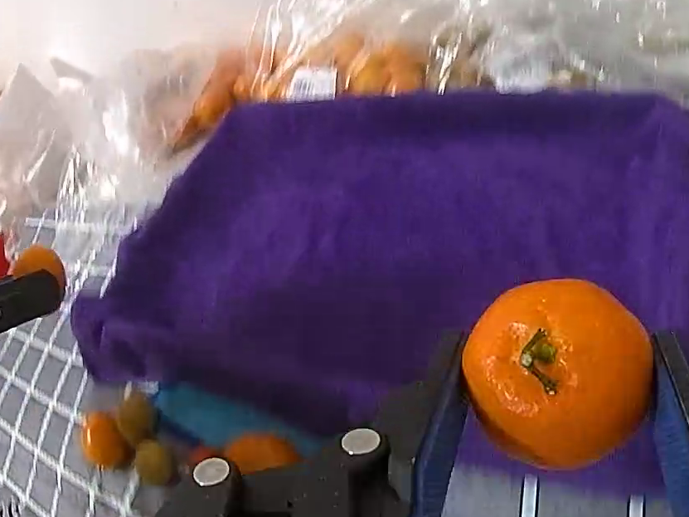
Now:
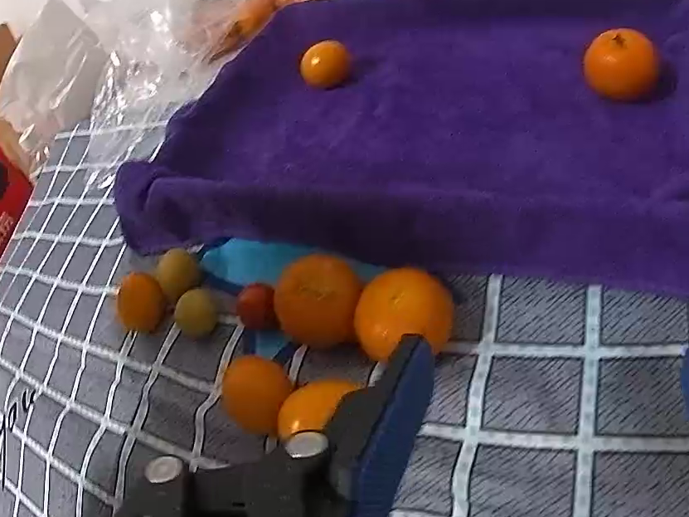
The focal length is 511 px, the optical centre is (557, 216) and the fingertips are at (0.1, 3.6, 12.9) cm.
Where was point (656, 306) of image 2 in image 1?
[593, 502]
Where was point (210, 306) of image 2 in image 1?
[166, 459]
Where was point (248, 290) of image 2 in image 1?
[201, 442]
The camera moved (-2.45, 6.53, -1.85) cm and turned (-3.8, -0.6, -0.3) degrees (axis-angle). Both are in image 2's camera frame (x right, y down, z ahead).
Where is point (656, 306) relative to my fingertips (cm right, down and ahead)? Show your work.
In image 1: (593, 502)
Lens distortion: too large to triangulate
Depth ≈ 20.5 cm
Right of the camera ≈ 4.1 cm
Down from the camera ≈ 3.7 cm
From the fingertips = (right, down, depth) - fingertips = (4.1, 3.7, 20.5) - (0.1, 3.6, 12.9) = (4.0, 0.1, 7.6) cm
Would the fingertips close on that exact spot? no
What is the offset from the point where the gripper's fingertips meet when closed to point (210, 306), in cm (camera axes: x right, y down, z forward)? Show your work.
In image 1: (166, 459)
Lens distortion: too large to triangulate
Depth ≈ 20.8 cm
Right of the camera ≈ -17.2 cm
Down from the camera ≈ 4.5 cm
From the fingertips = (right, down, depth) - fingertips = (-17.2, 4.5, 20.8) - (0.1, 3.6, 12.9) = (-17.3, 0.9, 7.9) cm
Would the fingertips close on that exact spot? no
